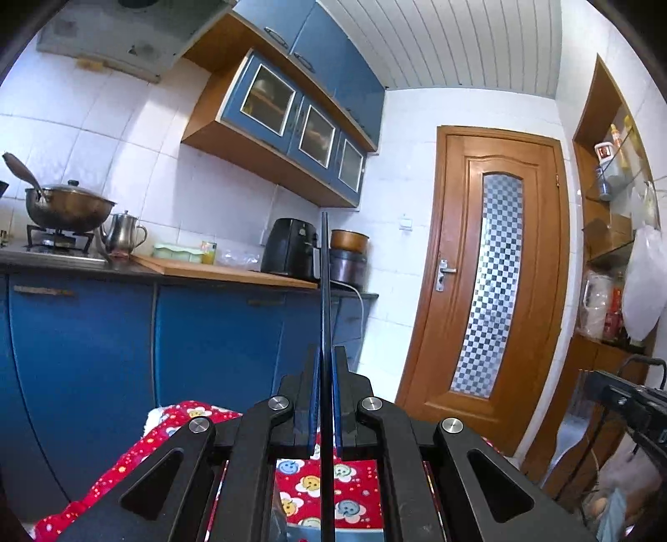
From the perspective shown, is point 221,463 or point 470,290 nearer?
point 221,463

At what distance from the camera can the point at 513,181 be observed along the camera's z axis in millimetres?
1123

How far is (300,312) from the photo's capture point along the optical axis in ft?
3.170

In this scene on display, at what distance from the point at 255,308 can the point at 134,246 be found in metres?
0.529

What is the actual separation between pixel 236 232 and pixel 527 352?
65.95 inches

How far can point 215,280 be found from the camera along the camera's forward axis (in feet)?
2.050

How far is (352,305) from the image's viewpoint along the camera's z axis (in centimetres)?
131.0

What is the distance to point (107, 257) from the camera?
1.757 ft

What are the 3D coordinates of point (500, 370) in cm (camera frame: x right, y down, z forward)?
(94.1, 46.3, 112.7)

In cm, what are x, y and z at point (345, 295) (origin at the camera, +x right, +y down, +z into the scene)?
(8.6, 4.8, 124.3)

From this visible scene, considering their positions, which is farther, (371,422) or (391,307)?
(391,307)

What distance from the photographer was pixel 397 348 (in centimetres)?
145.4

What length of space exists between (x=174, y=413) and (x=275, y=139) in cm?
102.1

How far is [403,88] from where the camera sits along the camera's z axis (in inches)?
58.34

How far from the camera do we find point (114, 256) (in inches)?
24.05

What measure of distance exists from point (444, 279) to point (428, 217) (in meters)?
0.380

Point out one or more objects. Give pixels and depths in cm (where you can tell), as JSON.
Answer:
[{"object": "wooden door", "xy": [496, 275], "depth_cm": 118.6}, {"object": "red patterned cloth", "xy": [358, 490], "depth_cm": 24.9}, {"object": "thin black chopstick", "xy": [325, 292]}]

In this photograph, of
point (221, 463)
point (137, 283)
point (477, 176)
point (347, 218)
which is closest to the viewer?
point (221, 463)
